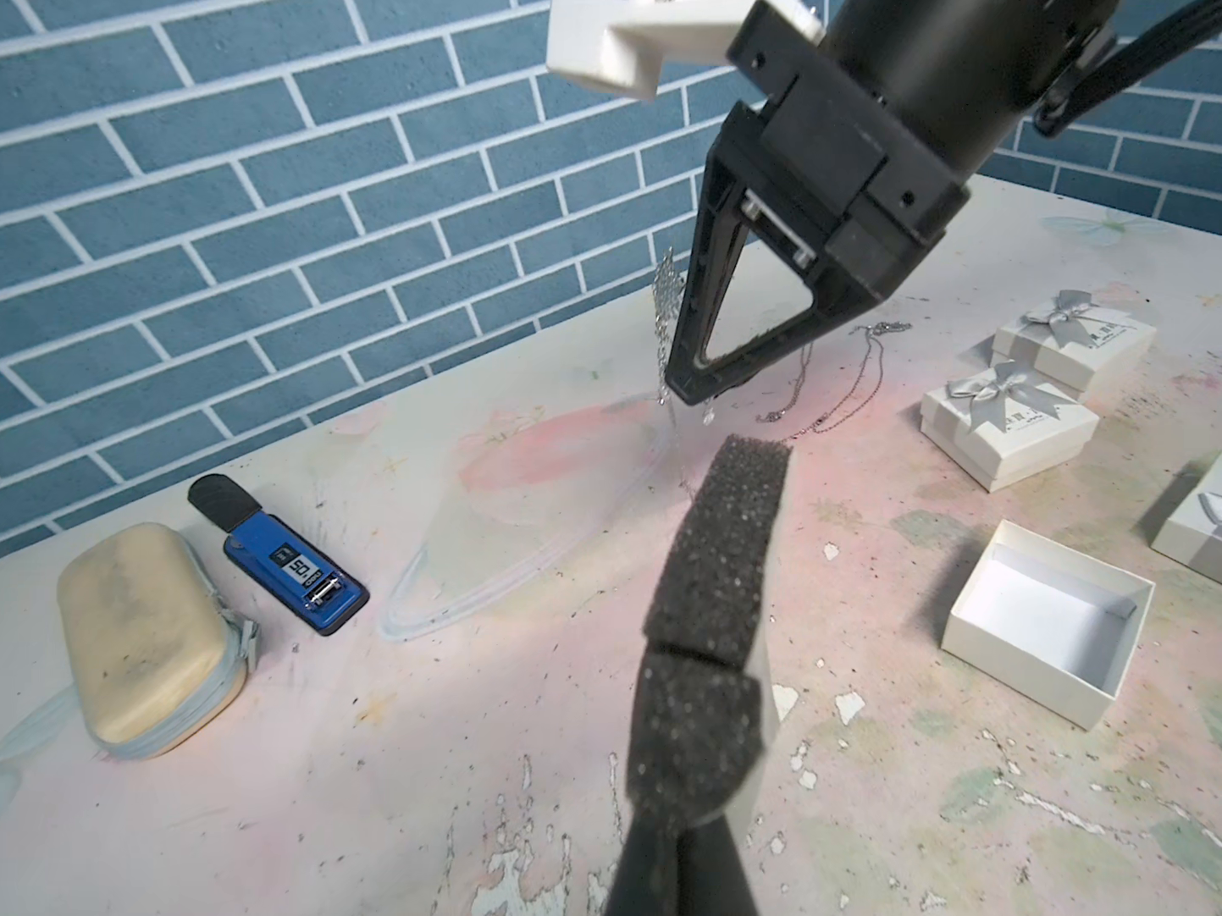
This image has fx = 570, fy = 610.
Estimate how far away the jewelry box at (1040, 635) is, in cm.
29.6
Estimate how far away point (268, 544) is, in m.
0.379
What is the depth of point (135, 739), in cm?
28.8
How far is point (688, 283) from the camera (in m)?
0.181
